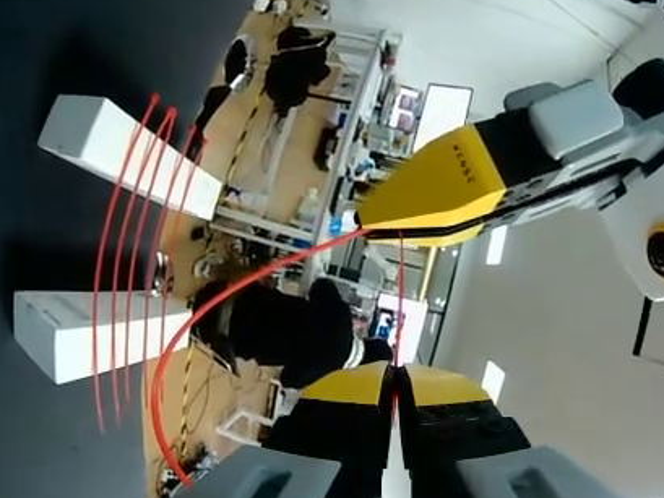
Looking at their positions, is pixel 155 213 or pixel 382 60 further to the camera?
pixel 382 60

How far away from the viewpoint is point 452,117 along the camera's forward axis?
7.468 ft

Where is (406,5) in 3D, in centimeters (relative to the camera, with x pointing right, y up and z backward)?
(55.1, 207.4, -233.4)

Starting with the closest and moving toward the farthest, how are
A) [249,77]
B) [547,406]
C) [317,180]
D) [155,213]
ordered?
[155,213] → [249,77] → [547,406] → [317,180]

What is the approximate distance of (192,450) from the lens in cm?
232.1

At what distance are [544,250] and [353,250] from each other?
1.964 metres

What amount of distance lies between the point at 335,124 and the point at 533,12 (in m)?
2.804

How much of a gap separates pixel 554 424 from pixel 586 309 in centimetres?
91.1

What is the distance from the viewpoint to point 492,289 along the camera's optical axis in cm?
418.5

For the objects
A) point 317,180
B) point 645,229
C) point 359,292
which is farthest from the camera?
point 317,180

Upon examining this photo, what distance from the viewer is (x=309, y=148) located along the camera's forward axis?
3659mm

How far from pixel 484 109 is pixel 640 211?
14.259 feet

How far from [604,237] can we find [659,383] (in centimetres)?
121.9

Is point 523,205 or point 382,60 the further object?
point 382,60

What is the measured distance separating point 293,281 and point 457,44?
2.861 meters

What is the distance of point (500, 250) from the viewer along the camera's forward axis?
4222mm

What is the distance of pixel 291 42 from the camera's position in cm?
161.7

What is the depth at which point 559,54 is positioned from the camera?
2.176 metres

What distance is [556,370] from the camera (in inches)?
83.88

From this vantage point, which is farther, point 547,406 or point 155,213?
point 547,406

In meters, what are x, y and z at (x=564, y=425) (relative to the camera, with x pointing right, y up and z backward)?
(1.543, -1.321, -1.769)

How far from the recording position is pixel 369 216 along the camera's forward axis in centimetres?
11.6

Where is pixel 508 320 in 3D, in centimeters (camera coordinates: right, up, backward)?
(192.8, -84.0, -339.0)
